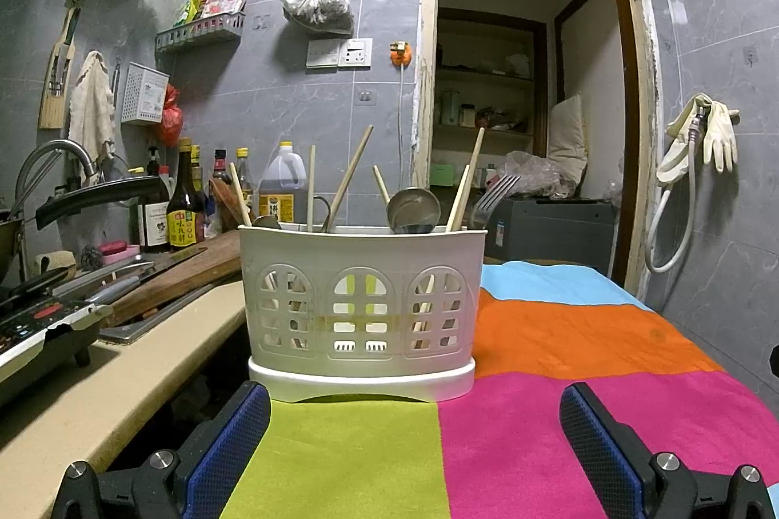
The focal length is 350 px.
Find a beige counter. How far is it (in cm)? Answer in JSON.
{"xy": [142, 356], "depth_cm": 26.0}
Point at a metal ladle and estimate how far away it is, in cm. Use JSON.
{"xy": [412, 210], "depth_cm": 26.9}
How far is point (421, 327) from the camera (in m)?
0.250
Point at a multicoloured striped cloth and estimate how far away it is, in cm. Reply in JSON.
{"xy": [553, 332], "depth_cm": 38.1}
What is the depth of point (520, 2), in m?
1.632
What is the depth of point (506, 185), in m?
1.364
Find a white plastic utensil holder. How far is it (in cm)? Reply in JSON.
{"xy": [362, 311], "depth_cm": 23.4}
